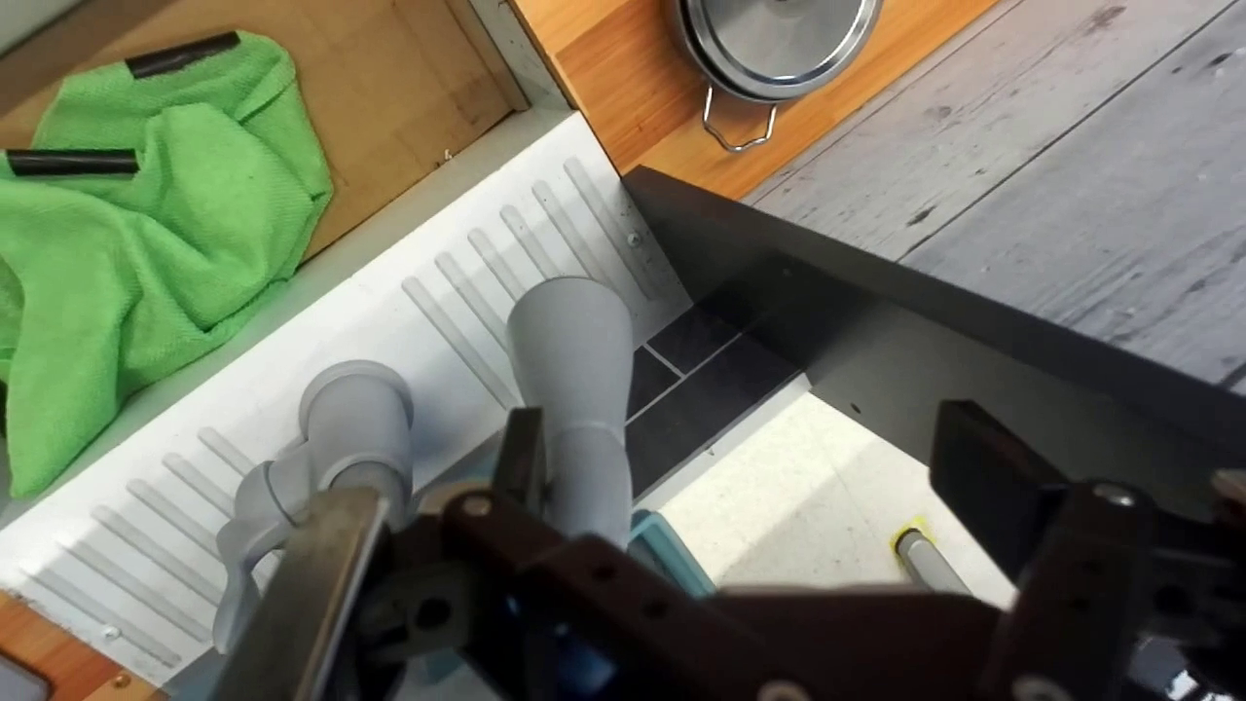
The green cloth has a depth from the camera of 13.1 in.
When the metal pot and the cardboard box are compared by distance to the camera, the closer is the metal pot.
